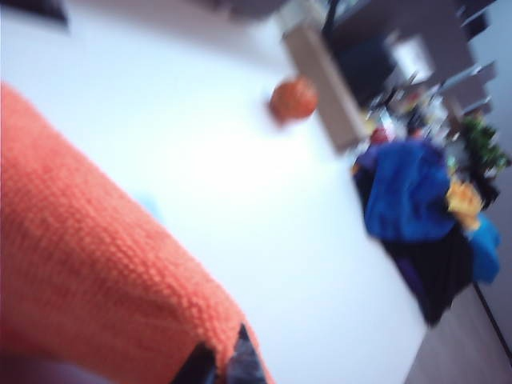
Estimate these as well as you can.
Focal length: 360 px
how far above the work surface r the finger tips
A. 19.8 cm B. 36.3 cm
A
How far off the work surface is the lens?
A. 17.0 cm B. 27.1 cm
B
